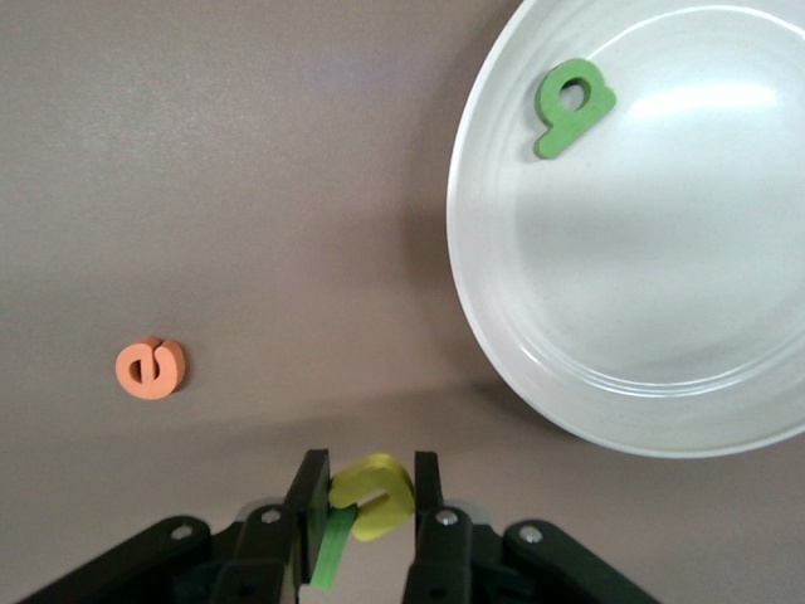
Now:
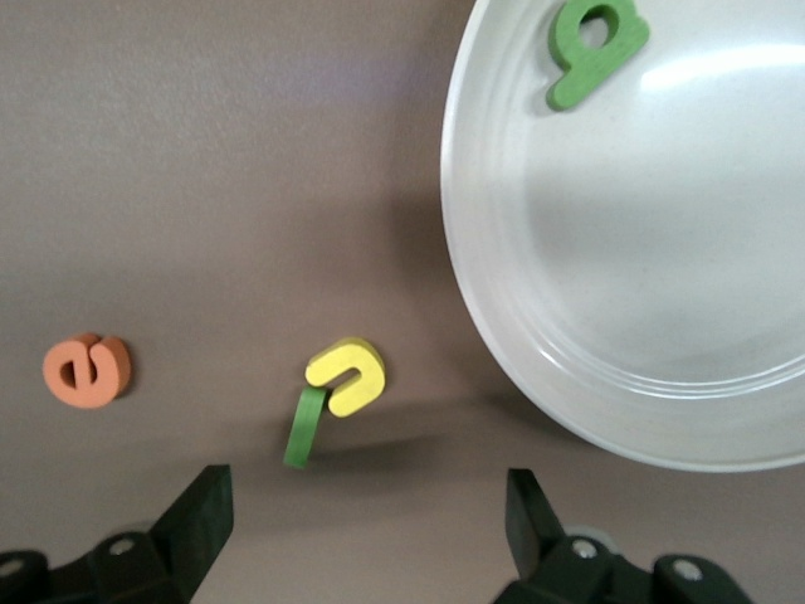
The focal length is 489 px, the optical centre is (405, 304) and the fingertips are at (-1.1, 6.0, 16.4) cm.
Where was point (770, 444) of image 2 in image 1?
[720, 435]
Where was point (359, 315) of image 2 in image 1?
[372, 316]
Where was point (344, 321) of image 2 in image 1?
[360, 321]
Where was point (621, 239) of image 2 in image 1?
[596, 262]
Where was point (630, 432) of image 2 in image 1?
[604, 424]
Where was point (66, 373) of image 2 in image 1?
[133, 370]
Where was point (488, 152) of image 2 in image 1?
[486, 192]
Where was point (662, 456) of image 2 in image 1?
[629, 444]
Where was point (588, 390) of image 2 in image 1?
[568, 388]
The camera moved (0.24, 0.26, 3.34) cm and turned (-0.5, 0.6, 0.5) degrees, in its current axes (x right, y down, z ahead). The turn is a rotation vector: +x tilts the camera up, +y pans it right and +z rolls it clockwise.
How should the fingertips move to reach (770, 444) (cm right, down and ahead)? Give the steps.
Match in image 1: (720, 435)
Lens distortion: small
Corrected for the turn = (720, 435) rotated by (0.5, -0.6, -0.5) degrees = (713, 427)
Shift in x = 713 - 770 = -57 px
Pixels from centre = 713 - 405 = 308 px
Depth = (focal length * move right - pixels from centre * move ahead) / shift = (489 * 0.24 - 308 * 3.34) / (-57) = (117.36 - 1028.72) / (-57) = -911.36 / (-57) = 16.0 cm
Right of the camera: about 12.1 cm
Down from the camera: about 4.7 cm
Offset = (right, down, depth) - fingertips = (12.1, 4.7, 16.0) - (-1.1, 6.0, 16.4) = (13.2, -1.3, -0.4) cm
Would the fingertips close on that exact spot? no
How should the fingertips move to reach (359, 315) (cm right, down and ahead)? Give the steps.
Match in image 1: (372, 316)
Lens distortion: small
Corrected for the turn = (372, 316) rotated by (0.5, -0.6, -0.5) degrees = (367, 312)
Shift in x = 367 - 359 = 8 px, too small to triangulate
Depth by eye: about 17.0 cm
Right of the camera = (x - centre x) * depth / focal length = (359 - 405) * 17.0 / 489 = -1.6 cm
Down from the camera = (y - centre y) * depth / focal length = (315 - 304) * 17.0 / 489 = 0.4 cm
Offset = (right, down, depth) - fingertips = (-1.6, 0.4, 17.0) - (-1.1, 6.0, 16.4) = (-0.5, -5.6, 0.6) cm
Would the fingertips close on that exact spot? no
